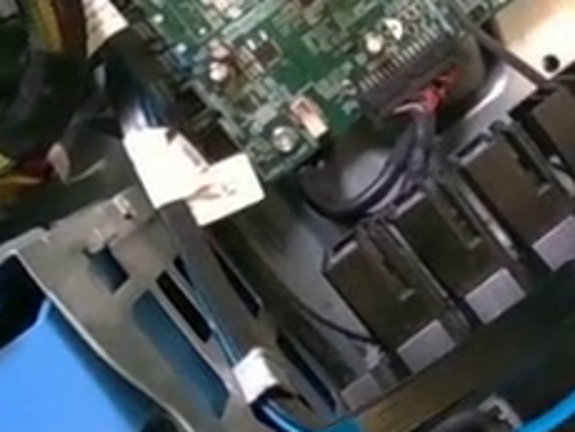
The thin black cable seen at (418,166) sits 0.29m from the camera.
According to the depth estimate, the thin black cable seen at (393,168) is 0.30m from the camera.
